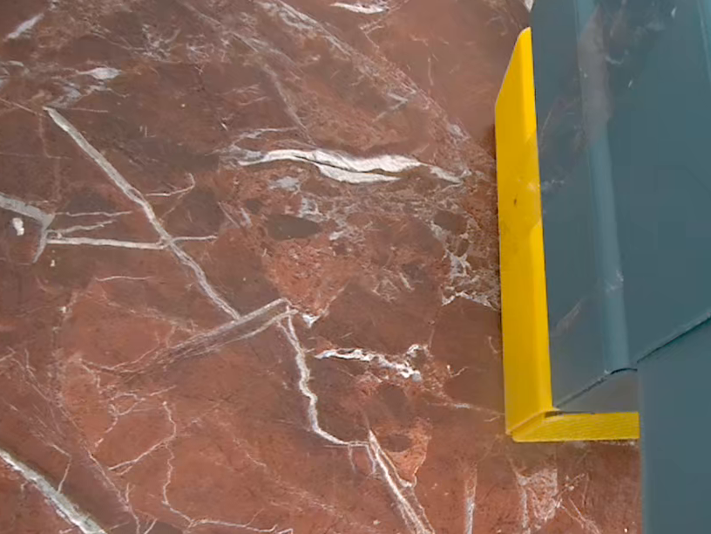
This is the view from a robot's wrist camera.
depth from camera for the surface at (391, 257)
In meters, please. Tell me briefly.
The estimated depth of the surface at (391, 257) from the camera is 0.354m.
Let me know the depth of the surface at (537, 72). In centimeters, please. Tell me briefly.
Along the camera's viewing axis, the surface at (537, 72) is 29.7cm out.
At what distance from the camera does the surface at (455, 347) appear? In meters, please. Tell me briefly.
The distance between the lens and the surface at (455, 347) is 0.334m.
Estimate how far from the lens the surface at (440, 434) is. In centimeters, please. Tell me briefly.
The surface at (440, 434) appears at a camera distance of 31.6cm.
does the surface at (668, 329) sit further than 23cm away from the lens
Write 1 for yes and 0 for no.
0
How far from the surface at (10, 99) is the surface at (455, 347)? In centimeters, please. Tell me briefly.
distance from the surface at (455, 347) to the surface at (10, 99) is roughly 25.6cm
